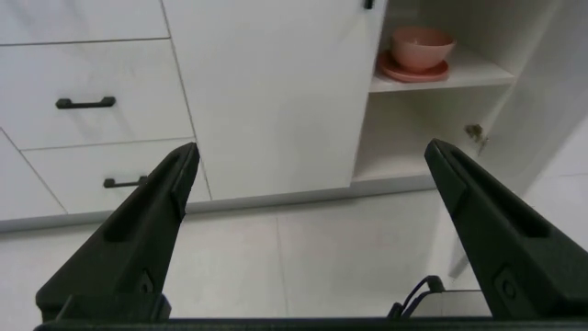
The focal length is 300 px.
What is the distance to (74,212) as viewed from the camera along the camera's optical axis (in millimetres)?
731

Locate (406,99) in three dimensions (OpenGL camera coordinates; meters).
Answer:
(0.394, 0.245, -1.042)

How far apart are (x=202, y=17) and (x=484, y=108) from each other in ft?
2.35

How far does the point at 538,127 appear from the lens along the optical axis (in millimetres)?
658

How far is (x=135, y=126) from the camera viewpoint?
0.61 metres

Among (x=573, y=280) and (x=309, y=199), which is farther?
(x=309, y=199)

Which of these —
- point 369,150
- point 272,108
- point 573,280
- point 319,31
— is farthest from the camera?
point 369,150

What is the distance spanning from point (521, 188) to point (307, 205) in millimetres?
538

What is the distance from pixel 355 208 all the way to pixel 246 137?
1.324 feet

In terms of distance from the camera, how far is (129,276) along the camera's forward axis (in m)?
0.07

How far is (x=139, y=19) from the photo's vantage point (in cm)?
49.3

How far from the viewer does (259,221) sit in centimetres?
83.9

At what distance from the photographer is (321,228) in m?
0.83

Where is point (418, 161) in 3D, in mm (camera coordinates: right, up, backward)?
(354, 25, -847)

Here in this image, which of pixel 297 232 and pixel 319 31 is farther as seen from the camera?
pixel 297 232

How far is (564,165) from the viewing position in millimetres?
1067

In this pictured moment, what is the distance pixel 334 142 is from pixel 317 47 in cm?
22.2

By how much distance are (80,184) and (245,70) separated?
470 mm

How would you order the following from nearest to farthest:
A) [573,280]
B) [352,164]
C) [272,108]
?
[573,280] → [272,108] → [352,164]

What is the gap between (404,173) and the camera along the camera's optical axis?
0.81m

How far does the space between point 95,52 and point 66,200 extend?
0.39 metres

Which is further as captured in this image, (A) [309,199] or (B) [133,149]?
(A) [309,199]

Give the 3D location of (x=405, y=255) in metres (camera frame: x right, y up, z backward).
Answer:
(0.293, -0.221, -0.781)
